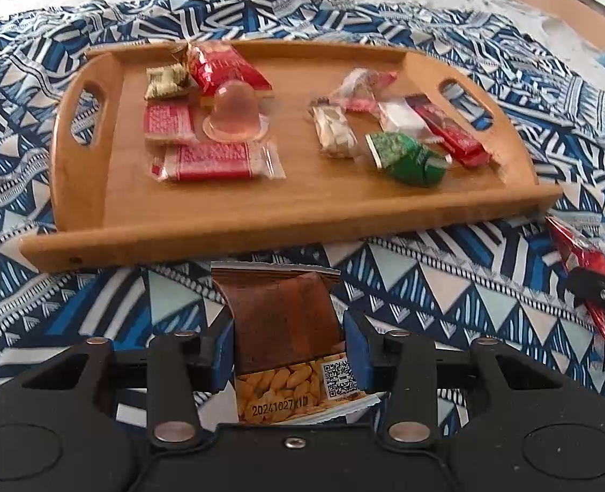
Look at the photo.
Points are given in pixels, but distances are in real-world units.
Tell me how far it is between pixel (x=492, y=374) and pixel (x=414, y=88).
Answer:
0.38 m
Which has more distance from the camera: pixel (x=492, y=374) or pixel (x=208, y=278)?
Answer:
pixel (x=208, y=278)
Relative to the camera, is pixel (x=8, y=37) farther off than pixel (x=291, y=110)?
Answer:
yes
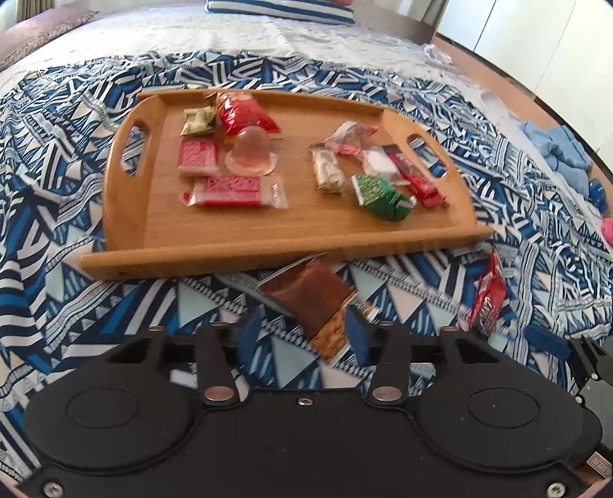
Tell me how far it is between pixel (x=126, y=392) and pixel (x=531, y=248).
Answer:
0.42 m
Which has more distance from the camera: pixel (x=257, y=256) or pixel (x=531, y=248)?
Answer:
pixel (x=531, y=248)
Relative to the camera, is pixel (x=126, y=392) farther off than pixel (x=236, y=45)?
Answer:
no
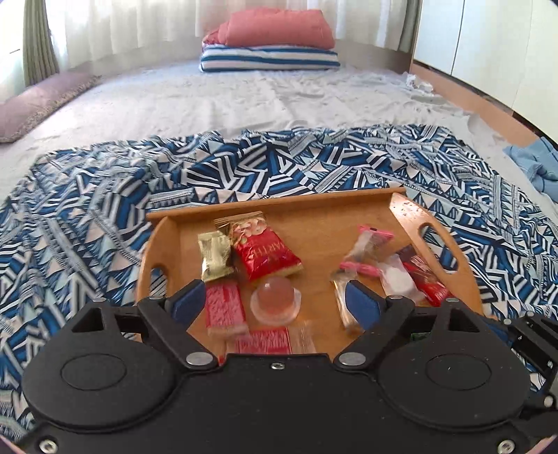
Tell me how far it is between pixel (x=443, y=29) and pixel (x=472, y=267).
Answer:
1.40 m
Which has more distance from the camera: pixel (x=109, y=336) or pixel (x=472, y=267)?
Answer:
pixel (x=472, y=267)
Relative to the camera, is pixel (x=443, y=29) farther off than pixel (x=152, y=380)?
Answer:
yes
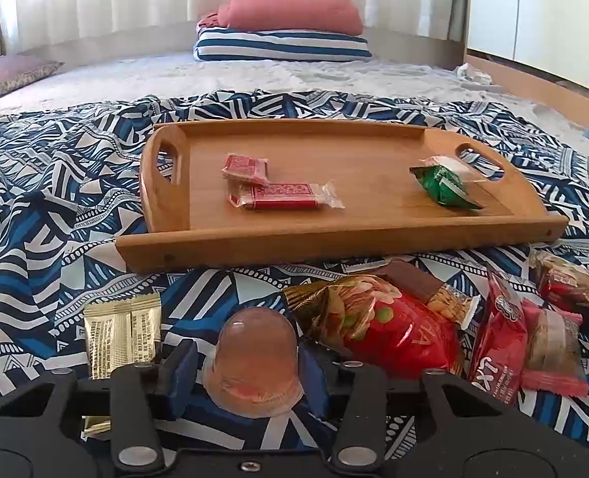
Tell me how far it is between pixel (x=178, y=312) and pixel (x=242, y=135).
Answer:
0.29 m
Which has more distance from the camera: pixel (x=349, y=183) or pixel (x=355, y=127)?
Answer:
pixel (x=355, y=127)
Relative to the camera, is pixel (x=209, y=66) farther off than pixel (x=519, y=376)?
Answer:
yes
